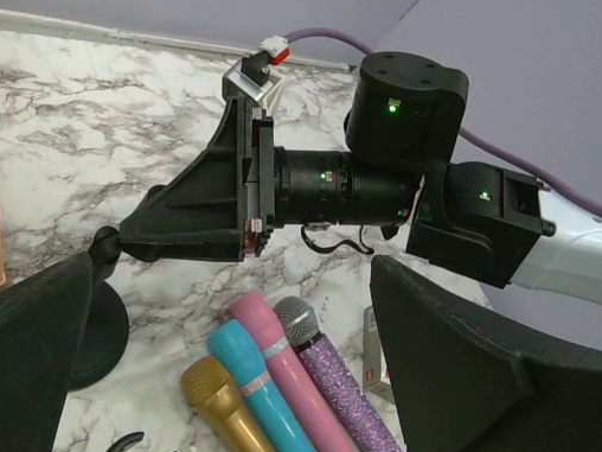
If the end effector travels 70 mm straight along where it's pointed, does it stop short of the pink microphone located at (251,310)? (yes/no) Yes
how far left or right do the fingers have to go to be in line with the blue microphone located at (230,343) Left by 14 mm
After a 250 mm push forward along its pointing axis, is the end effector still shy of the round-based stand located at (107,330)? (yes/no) No
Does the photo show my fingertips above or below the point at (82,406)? Above
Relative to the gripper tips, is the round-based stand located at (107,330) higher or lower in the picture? Lower
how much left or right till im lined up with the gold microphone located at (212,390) Left by 29 mm
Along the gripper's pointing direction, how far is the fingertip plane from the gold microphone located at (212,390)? Approx. 63 mm
